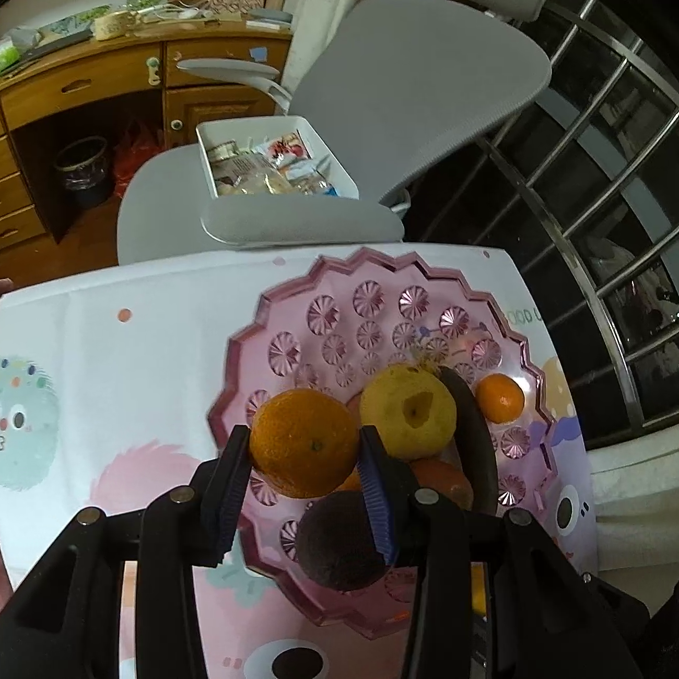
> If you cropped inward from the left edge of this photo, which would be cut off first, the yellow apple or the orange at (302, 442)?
The orange.
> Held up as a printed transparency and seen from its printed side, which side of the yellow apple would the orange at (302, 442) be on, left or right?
Left.
